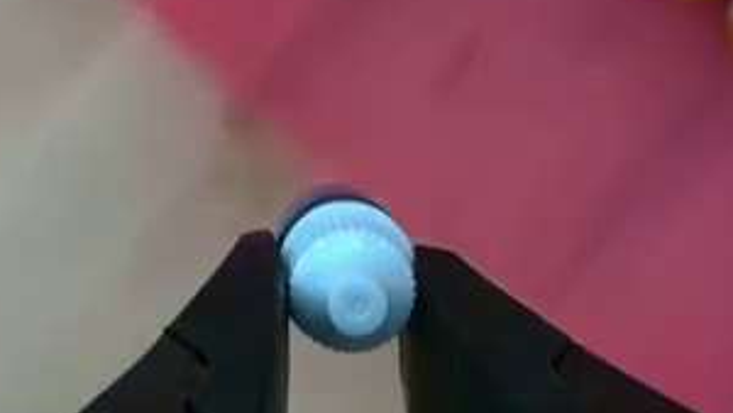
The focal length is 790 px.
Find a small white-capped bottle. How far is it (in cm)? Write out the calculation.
Position in the image: (345, 277)
Endpoints: (341, 199), (358, 349)
Size in pixels = √((358 − 341)² + (349 − 199)²) = 151 px
Real size ≈ 1.8 cm
Depth = focal length × real size ÷ size in pixels = 790 × 1.8 ÷ 151 = 9.4 cm
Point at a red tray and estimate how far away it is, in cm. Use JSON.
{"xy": [472, 57], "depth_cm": 26.7}
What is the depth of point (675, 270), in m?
0.262
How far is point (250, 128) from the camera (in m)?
0.271
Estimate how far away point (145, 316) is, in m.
0.261
